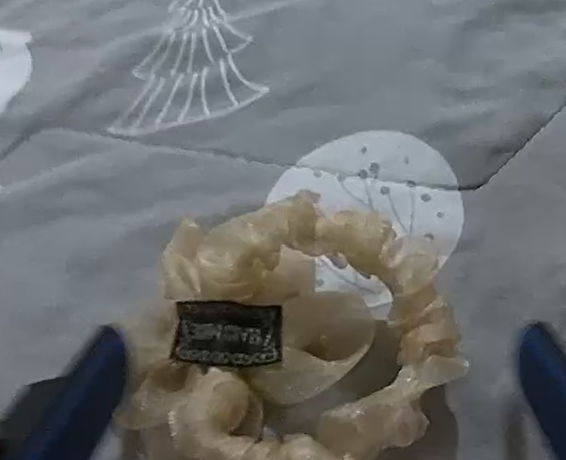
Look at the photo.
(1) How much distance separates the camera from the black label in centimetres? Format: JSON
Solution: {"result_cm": 11.8}
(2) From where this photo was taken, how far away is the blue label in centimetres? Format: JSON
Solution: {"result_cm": null}
